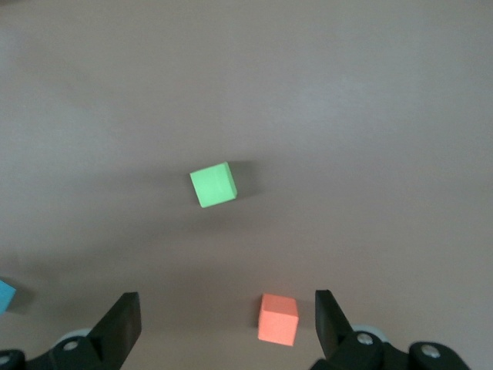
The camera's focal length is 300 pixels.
The breadth of the orange block at (278, 320) is about 2.7in.
A gripper closing on the green block at (212, 181) needs an opening of about 2.6in.
